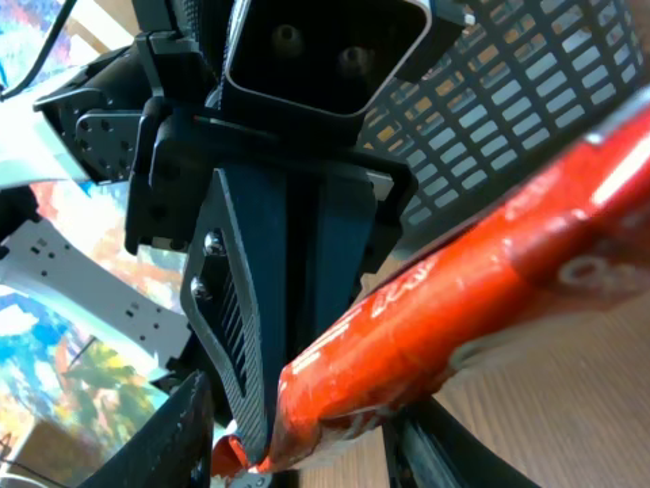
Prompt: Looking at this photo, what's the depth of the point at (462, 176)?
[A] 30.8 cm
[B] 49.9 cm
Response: B

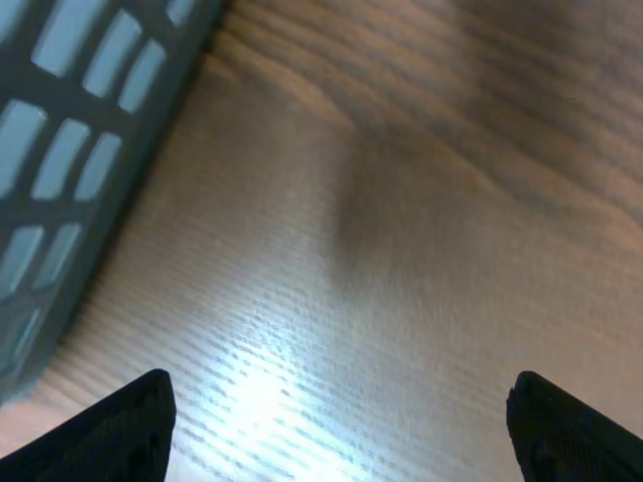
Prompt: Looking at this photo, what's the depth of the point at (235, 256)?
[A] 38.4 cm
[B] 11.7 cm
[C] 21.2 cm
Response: C

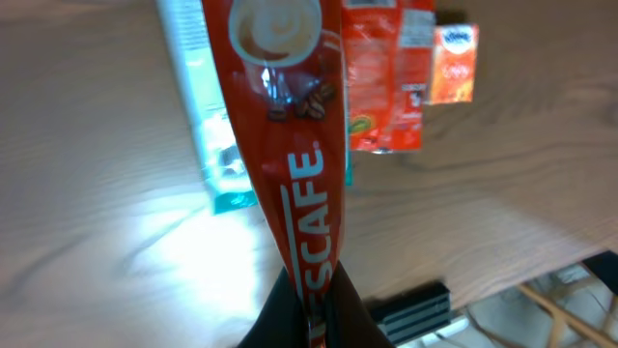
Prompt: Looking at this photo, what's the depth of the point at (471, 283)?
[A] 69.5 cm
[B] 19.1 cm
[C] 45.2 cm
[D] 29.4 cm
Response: C

